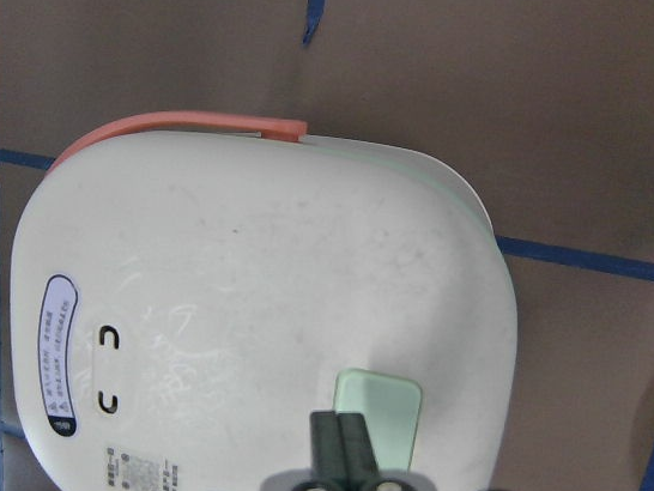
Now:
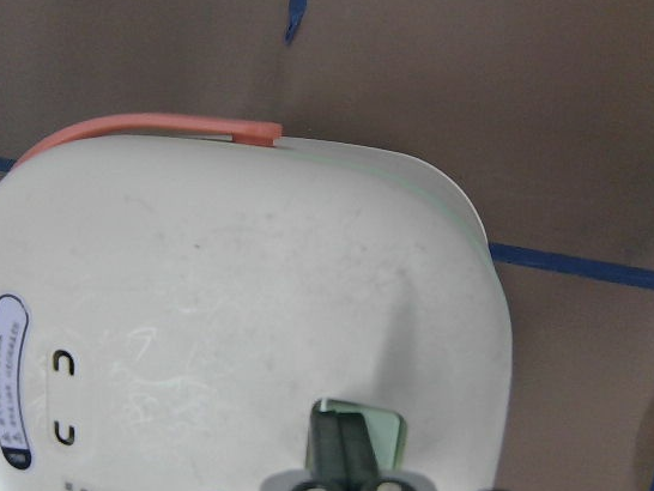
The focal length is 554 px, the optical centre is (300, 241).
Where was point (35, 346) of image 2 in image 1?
[83, 322]
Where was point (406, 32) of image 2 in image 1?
[418, 36]
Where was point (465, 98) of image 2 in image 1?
[473, 99]
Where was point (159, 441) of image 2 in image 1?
[197, 408]
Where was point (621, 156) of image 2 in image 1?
[619, 155]
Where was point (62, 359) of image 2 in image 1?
[108, 334]
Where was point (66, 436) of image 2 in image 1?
[109, 405]
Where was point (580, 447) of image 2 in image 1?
[579, 431]
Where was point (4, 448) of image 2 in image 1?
[50, 416]
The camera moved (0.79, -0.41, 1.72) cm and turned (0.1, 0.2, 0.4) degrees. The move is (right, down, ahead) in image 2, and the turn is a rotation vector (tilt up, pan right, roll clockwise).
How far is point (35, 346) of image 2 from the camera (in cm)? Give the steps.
In image 1: (83, 322)
Lens distortion: small
Corrected for the turn = (83, 322) rotated by (-0.1, -0.2, -0.4) degrees = (81, 325)
Disparity in x = 81 − 35 = 46 px
Pixels from centre = 81 − 300 = -219 px
Depth = (focal length × move right − pixels from centre × move ahead) / disparity = (554 × 0.79 − (-219) × 1.72) / 46 = (437.66 − (-376.68)) / 46 = 814.34 / 46 = 17.7 cm
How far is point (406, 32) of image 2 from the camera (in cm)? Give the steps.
In image 1: (418, 36)
Lens distortion: small
Corrected for the turn = (418, 36) rotated by (-0.1, -0.2, -0.4) degrees = (414, 36)
Disparity in x = 414 − 406 = 8 px, too small to triangulate
Depth ≈ 29.5 cm
